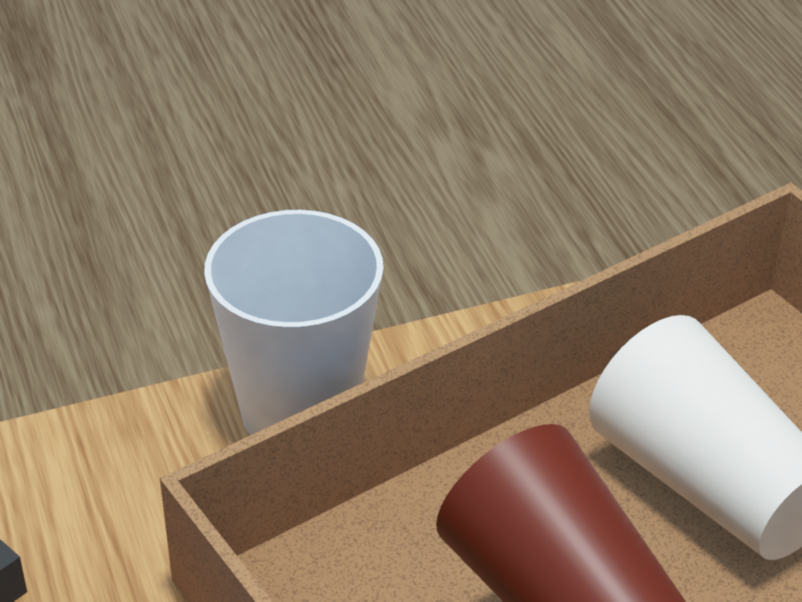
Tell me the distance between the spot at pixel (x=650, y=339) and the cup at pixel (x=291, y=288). 0.19 metres
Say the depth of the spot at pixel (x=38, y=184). 2.34 metres
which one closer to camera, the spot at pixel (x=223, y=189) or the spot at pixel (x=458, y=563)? the spot at pixel (x=458, y=563)
